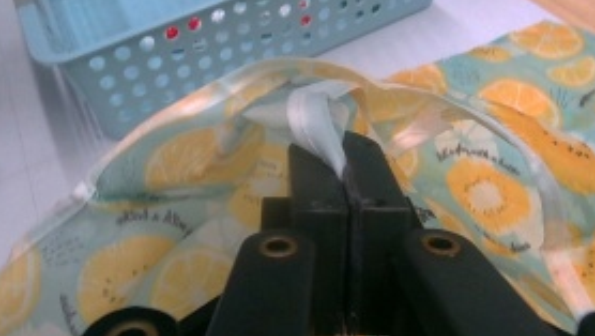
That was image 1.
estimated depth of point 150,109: 0.30m
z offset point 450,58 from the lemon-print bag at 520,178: 0.06m
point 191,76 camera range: 0.29m
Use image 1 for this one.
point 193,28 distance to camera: 0.27m
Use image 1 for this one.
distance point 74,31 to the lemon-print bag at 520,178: 0.36m
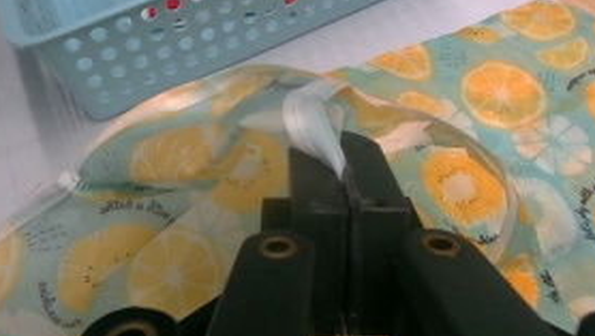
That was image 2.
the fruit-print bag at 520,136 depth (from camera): 0.28m
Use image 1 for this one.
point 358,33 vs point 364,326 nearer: point 364,326
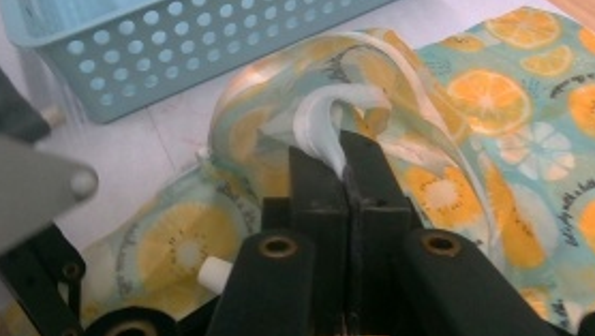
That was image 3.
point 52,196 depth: 0.11m
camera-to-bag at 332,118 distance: 0.12m
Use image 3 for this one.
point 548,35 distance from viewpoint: 0.32m
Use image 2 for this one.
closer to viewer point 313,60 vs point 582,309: point 582,309
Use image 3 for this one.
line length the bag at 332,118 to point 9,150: 0.08m
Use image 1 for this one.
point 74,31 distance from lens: 0.38m
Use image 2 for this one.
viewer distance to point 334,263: 0.08m
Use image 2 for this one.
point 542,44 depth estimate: 0.31m
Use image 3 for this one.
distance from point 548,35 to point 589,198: 0.13m
